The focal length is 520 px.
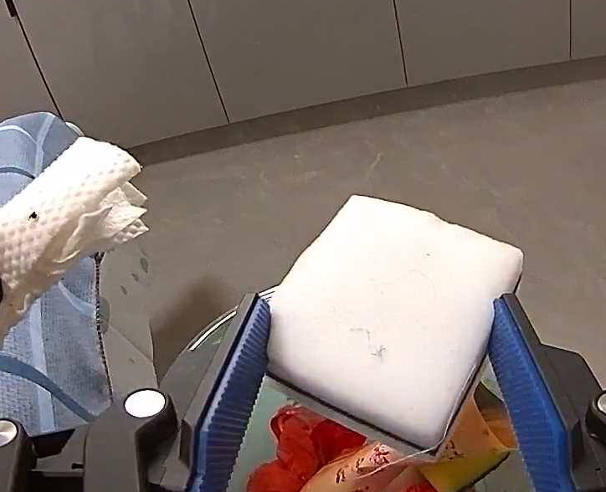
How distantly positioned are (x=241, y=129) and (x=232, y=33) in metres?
0.25

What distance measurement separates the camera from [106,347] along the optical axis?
457 millimetres

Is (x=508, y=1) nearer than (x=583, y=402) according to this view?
No

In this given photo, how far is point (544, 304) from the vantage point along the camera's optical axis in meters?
0.73

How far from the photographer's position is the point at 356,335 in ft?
0.39

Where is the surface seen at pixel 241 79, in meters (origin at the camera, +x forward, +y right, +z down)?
(1.120, -0.145, -0.372)

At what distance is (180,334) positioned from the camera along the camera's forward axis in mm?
895

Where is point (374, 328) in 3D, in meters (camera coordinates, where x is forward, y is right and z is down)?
(0.119, 0.016, 0.019)

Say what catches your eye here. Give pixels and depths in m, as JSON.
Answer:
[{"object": "white sponge", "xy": [389, 289], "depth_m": 0.125}]

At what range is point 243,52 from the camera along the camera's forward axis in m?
1.07

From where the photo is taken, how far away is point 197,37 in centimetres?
104.8

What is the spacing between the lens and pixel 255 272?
95.8 cm

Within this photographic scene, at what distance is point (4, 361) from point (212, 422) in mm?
201

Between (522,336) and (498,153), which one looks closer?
(522,336)

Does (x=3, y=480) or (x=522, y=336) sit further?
(x=522, y=336)

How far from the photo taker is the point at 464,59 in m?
1.07

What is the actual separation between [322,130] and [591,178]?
2.086 ft

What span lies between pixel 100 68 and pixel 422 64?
74.9 cm
